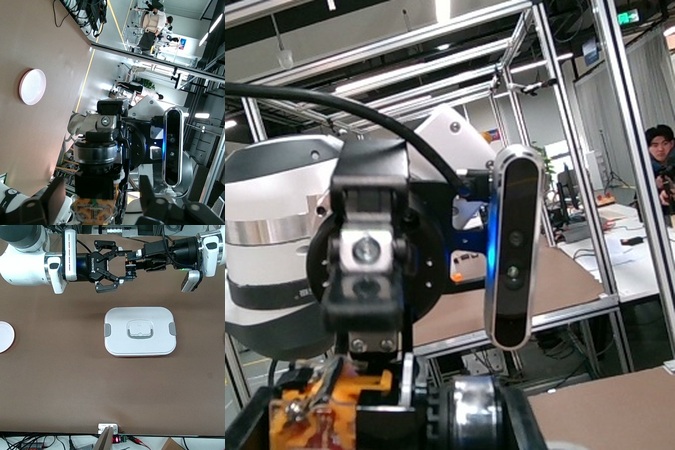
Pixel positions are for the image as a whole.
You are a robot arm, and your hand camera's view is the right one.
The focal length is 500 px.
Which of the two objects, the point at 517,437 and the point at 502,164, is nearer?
the point at 517,437

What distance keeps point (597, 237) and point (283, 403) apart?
1925 millimetres

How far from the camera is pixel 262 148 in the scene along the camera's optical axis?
30.4 centimetres

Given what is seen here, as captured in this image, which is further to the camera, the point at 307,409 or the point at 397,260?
the point at 397,260

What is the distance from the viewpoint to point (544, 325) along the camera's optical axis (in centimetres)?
195.8

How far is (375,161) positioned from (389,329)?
0.194ft

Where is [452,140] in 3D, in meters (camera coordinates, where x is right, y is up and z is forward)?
(0.001, 0.042, 0.247)

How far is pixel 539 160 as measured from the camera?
199 mm

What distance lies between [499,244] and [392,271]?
65 millimetres

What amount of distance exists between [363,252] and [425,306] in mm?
46

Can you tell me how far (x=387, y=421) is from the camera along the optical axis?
0.128 metres

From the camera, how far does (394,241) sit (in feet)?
0.493

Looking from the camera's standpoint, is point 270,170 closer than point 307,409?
No

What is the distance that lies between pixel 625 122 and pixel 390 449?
121.3 centimetres

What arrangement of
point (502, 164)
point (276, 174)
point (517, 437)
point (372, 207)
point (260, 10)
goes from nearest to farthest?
point (517, 437), point (372, 207), point (502, 164), point (276, 174), point (260, 10)

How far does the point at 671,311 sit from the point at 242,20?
1272 mm

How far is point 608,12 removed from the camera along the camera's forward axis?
1197mm

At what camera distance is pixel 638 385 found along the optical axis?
4.141ft

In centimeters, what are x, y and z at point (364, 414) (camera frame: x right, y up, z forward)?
(-2.2, -4.9, 12.8)

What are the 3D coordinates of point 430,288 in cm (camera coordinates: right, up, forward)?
(-0.8, -2.4, 19.1)

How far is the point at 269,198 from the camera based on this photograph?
11.42 inches

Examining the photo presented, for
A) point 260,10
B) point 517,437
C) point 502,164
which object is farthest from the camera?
point 260,10

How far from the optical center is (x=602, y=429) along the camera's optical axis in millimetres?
1115
